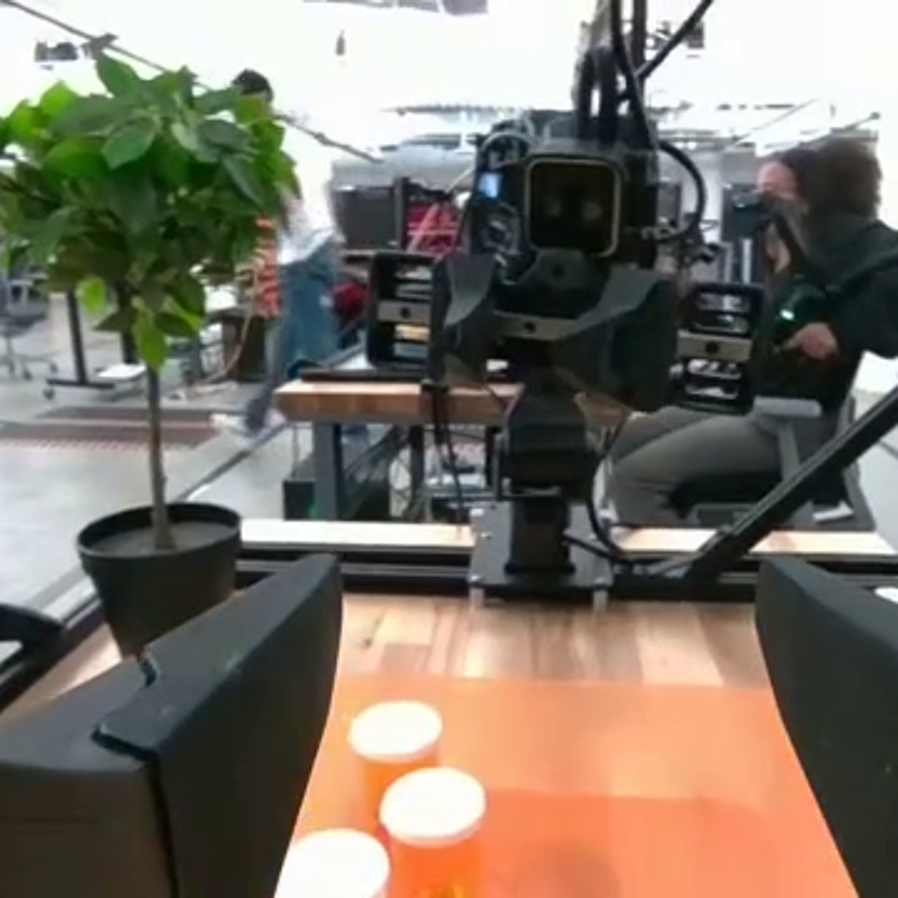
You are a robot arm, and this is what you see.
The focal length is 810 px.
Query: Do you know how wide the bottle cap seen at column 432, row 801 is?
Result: 4.7 cm
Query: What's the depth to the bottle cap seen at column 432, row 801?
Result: 36.3 cm
